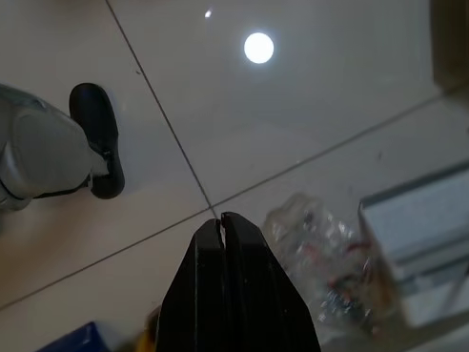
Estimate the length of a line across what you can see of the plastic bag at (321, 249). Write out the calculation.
Actual size ~ 27.2 cm
Edges: (294, 196), (365, 333)
Apparent size = sqrt((365 - 294)**2 + (333 - 196)**2) = 154 px
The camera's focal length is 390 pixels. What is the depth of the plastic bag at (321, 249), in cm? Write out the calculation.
Depth = focal length * actual size / apparent size = 390 * 27.2 / 154 = 68.9 cm
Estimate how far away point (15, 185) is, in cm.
28.8
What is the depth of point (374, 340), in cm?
66.6
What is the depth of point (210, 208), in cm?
68.5
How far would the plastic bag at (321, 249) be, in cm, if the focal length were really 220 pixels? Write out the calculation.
Depth = focal length * actual size / apparent size = 220 * 27.2 / 154 = 38.9 cm
